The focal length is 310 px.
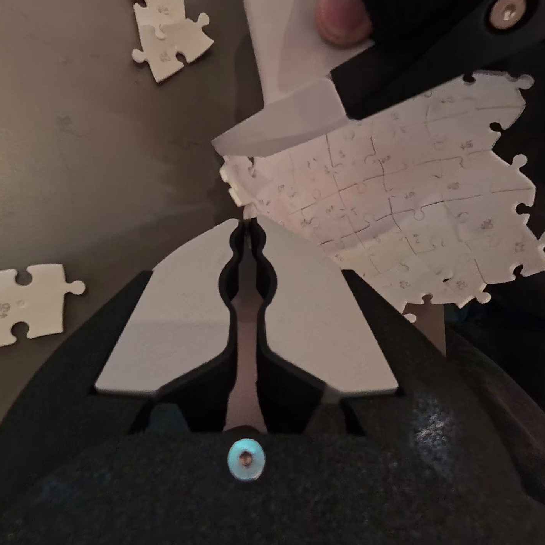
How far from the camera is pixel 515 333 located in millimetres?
334

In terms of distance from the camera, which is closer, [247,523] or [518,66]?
[247,523]

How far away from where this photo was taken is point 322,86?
8.4 centimetres

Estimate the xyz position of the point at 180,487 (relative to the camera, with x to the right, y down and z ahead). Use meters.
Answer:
(-0.014, 0.031, 0.048)

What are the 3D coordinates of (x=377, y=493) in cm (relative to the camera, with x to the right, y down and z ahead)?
(1.5, 3.2, 5.0)

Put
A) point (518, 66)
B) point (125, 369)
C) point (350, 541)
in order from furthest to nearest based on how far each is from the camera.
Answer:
point (518, 66) > point (125, 369) > point (350, 541)

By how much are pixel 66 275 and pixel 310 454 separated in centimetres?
11.6

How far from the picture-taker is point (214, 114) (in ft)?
0.516

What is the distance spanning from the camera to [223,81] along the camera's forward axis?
160mm

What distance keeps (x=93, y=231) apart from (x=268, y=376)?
0.101m

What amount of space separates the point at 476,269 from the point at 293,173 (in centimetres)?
10.5

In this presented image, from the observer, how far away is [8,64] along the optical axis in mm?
108

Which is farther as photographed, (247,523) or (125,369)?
(125,369)

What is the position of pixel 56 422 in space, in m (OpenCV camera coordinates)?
(-0.040, 0.027, 0.058)

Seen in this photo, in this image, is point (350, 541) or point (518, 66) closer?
point (350, 541)

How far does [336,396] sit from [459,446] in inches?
0.84

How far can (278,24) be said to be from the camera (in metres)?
0.083

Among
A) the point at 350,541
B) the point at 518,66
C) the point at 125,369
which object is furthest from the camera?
the point at 518,66

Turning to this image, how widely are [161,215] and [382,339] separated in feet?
0.364

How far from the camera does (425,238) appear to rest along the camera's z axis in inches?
6.98

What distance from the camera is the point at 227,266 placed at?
97 mm

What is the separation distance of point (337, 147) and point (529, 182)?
0.295 feet

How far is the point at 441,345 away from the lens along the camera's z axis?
0.872 ft
